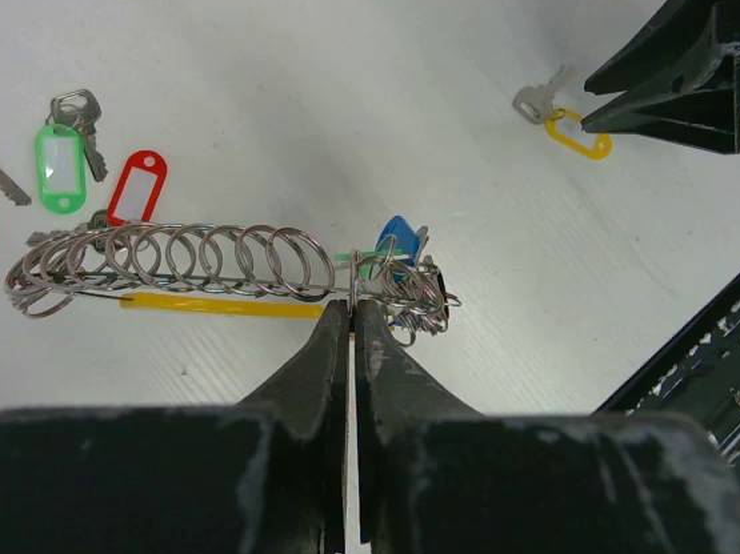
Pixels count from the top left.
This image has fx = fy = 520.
Would nudging the green tag located at 60,151 leftward in the camera's view give it more room from the yellow tag located at 602,147? Return JSON.
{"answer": "yes"}

If the green tag located at 60,151 tows the silver key located at 534,101 behind it, which way is the pair heading in the image, left or right? Return JSON.
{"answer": "left"}

Imagine wiping the image blank with a sideways stroke beginning at the left border. Does the yellow tag located at 602,147 vanish ahead of the centre point? Return JSON.
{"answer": "no"}

